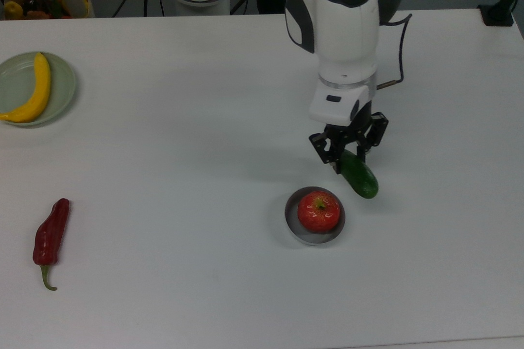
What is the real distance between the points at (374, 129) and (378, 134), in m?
0.011
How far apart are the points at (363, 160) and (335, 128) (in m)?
0.128
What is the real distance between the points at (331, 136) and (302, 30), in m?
0.192
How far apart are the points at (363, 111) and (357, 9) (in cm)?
18.1
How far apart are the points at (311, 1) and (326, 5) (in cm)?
5.4
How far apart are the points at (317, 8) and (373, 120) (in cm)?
24.9
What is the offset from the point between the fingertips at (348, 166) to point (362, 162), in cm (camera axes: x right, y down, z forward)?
2.2, -0.7, -1.5
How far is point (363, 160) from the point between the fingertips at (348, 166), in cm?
3.1
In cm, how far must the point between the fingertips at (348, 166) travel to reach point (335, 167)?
3.6
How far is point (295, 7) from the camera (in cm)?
64.5
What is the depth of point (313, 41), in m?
0.641
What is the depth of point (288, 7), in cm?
66.2
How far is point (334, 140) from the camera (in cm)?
75.4
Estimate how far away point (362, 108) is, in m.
0.683
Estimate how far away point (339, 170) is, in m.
0.815
